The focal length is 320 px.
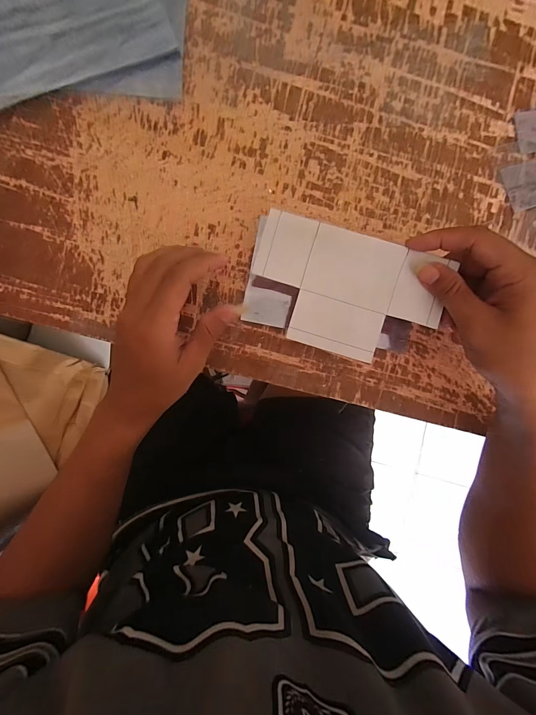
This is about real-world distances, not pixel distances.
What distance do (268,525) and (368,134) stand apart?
42.4 cm

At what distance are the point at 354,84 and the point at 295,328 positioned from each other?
0.27 meters

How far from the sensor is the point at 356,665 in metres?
0.21

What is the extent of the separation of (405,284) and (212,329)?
0.17 m

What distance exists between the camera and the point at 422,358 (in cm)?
33.1

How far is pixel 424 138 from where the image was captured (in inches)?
13.20

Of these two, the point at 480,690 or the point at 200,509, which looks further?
the point at 200,509

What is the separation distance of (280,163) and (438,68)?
20.1cm

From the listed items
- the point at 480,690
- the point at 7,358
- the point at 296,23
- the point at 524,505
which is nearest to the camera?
the point at 480,690

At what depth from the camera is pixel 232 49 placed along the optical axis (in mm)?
322

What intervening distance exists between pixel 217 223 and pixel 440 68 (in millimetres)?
291

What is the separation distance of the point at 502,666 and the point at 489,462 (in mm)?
154

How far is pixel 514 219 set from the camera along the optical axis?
0.34 meters

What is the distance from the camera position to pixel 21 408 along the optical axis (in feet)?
2.94

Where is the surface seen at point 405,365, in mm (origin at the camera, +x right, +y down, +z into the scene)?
(142, 8, 330)

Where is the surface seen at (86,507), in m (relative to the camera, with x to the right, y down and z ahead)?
(-0.172, 0.142, 0.303)

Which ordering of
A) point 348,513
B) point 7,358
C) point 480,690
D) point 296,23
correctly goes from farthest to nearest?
point 7,358
point 348,513
point 296,23
point 480,690

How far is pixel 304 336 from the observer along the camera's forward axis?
28.8 centimetres

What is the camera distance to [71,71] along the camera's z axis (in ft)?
1.01

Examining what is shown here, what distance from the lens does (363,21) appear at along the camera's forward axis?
0.33m

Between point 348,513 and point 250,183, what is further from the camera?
point 348,513

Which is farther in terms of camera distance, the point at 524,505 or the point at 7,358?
the point at 7,358

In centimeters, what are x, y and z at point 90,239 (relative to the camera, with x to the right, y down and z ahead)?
(-17.2, -11.5, 31.0)
